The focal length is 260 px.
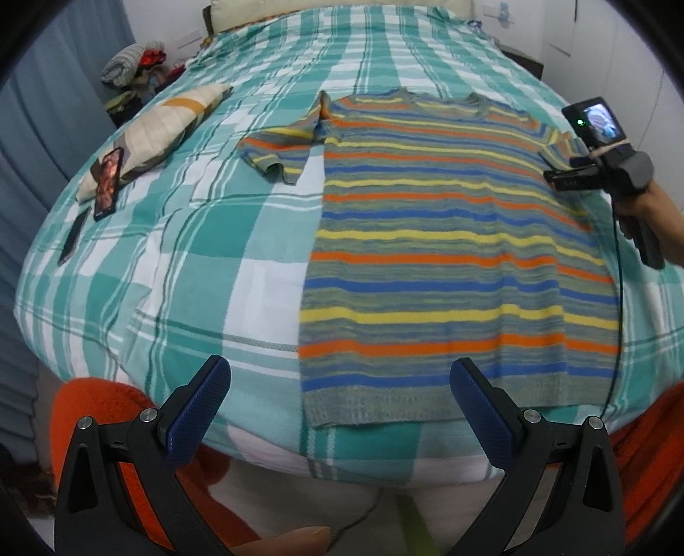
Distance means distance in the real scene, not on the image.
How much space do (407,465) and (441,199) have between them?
25.7cm

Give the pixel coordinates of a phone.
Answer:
[109, 180]

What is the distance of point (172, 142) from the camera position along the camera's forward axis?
378 mm

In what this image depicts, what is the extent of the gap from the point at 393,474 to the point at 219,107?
2.452 feet

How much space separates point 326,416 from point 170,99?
793mm

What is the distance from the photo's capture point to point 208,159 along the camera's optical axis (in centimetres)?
35.5

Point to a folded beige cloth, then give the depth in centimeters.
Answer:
[163, 128], 37.4 centimeters

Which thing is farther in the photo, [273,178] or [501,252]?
[273,178]

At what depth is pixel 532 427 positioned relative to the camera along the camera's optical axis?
5.5cm

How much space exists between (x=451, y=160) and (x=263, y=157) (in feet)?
0.798

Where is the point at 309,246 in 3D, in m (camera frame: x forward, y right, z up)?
(0.252, -0.028, 0.034)

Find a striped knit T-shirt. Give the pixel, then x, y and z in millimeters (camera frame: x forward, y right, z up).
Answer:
(449, 257), at (220, 100, 22)

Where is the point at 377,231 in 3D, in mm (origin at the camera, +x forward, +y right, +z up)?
(241, 37, 47)

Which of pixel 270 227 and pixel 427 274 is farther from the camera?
pixel 270 227

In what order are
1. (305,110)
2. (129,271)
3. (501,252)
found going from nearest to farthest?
1. (501,252)
2. (129,271)
3. (305,110)

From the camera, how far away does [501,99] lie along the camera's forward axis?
394 mm

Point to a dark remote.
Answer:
[73,235]

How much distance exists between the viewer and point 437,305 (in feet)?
0.665

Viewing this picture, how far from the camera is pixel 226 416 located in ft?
0.632

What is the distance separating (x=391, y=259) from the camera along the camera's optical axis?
226 millimetres

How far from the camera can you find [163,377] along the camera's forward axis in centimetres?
20.2
